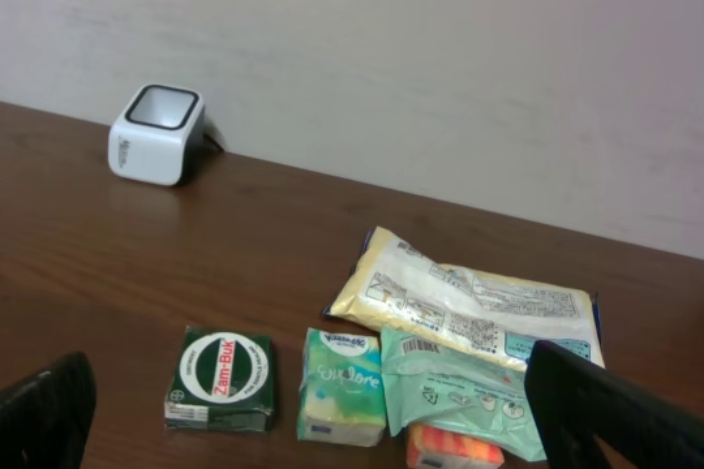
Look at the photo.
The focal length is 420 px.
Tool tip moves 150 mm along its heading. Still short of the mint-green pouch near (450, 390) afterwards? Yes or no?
No

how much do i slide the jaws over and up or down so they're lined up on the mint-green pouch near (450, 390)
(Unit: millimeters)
85 mm right; 113 mm down

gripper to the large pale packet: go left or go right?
Right

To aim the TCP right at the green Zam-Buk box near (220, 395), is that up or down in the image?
Down

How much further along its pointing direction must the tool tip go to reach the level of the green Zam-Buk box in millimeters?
113 mm

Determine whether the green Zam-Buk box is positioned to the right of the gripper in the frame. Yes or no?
No

